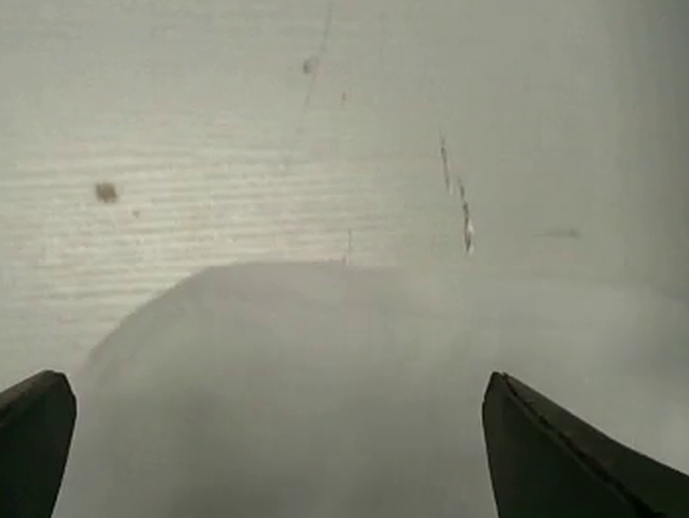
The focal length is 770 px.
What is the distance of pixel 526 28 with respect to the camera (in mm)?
254

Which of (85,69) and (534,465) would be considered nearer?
(534,465)

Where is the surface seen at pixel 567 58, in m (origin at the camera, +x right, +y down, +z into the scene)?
(0.071, -0.064, 0.255)

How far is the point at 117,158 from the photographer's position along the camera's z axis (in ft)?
0.763

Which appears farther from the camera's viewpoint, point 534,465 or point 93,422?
point 93,422

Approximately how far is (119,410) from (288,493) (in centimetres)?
5.7

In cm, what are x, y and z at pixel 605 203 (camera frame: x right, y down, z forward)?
(8.3, -1.7, 25.2)

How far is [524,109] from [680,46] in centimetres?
5.7

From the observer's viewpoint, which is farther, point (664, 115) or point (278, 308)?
point (664, 115)

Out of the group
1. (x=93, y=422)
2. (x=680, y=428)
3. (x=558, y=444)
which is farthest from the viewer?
(x=680, y=428)

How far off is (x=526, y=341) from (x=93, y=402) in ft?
0.443

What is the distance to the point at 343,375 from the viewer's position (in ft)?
0.774

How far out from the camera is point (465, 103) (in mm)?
249

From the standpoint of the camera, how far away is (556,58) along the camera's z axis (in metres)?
0.254

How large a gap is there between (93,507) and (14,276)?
0.073m

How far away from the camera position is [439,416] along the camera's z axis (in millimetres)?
239

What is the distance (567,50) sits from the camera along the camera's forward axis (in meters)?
0.255

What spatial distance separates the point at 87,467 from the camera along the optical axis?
0.733ft

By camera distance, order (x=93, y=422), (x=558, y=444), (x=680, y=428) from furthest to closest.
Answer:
(x=680, y=428) > (x=93, y=422) > (x=558, y=444)

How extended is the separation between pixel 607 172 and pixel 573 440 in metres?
0.163

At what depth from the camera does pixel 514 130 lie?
25.0 centimetres

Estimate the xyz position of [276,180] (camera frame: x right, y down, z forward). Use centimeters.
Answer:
(-2.1, -2.4, 23.9)

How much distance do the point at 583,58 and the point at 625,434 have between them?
0.121 meters
